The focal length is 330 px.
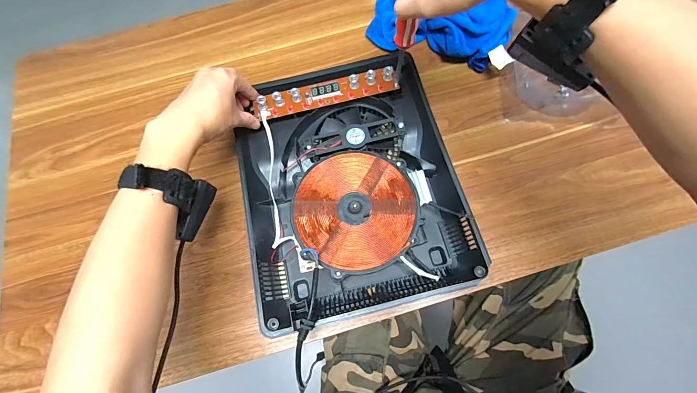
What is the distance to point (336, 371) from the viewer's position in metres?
0.558

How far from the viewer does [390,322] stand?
575mm

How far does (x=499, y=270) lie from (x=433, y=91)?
0.936 feet

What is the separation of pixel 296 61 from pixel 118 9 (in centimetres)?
180.1

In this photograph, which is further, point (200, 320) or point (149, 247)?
point (200, 320)

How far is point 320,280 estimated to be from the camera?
42.0 centimetres

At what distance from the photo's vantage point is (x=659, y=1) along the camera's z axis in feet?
0.659

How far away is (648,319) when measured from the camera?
16.83 inches

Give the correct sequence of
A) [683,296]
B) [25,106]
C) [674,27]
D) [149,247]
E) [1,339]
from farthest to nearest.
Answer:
1. [25,106]
2. [1,339]
3. [683,296]
4. [149,247]
5. [674,27]

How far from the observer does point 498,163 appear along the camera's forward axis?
488mm

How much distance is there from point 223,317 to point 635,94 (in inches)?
18.42

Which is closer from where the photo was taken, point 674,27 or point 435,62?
point 674,27

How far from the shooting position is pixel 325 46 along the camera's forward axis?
58.0cm

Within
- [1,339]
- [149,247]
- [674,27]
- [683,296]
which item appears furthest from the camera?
[1,339]

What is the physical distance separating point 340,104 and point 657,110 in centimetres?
34.9

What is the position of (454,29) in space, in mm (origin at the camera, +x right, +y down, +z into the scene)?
(164, -258, 515)

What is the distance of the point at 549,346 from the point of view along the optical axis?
1.632ft

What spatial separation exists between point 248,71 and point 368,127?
24.3 cm

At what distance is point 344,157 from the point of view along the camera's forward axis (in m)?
0.444

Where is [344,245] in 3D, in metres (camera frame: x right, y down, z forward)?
(-0.005, 0.059, 0.405)

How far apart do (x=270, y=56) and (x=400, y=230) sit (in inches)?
15.11

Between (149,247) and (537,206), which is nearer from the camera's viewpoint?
(149,247)

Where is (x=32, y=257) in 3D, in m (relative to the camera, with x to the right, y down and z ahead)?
(-0.448, 0.087, 0.472)
